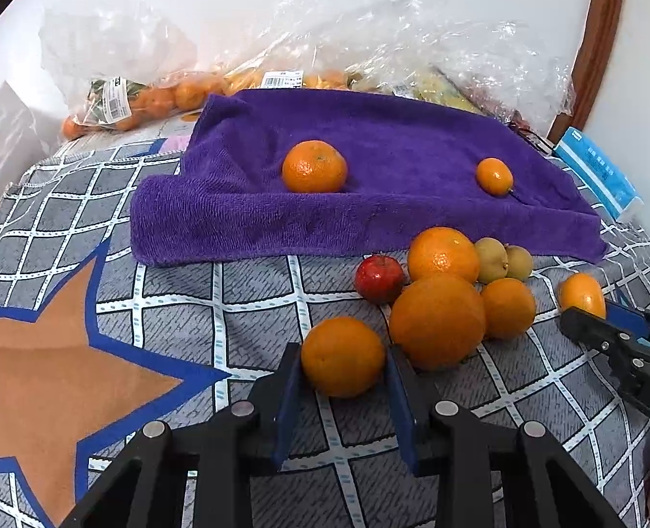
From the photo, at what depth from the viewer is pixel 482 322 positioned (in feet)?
0.362

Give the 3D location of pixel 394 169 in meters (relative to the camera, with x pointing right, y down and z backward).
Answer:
(0.057, -0.079, -0.238)

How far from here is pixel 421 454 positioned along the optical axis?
0.060 meters

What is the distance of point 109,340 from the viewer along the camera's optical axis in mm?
114

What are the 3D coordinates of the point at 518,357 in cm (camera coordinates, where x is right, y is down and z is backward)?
(10.3, 4.9, -13.0)

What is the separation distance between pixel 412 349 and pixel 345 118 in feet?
0.871

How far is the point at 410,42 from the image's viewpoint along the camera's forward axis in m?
0.326

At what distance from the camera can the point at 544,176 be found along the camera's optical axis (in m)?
0.250

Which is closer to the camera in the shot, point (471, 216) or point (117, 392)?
point (117, 392)

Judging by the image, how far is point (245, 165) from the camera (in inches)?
7.73

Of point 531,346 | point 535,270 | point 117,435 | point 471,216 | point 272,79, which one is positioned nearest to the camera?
point 117,435

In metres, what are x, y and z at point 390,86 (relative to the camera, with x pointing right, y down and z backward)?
(0.081, -0.231, -0.332)

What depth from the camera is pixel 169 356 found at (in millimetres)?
114

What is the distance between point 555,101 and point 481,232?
1.597 ft

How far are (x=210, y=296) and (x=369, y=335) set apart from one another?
8.0 cm

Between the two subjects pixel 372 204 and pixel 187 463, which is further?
pixel 372 204

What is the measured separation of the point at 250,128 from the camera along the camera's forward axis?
0.721ft

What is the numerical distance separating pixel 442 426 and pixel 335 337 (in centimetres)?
4.9

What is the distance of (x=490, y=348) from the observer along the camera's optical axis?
13.4 cm

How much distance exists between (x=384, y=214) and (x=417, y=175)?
10.9 cm

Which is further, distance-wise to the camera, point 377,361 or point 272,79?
point 272,79

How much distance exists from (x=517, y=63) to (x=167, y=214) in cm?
45.5

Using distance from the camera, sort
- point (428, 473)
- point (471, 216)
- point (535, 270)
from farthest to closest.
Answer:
point (535, 270), point (471, 216), point (428, 473)
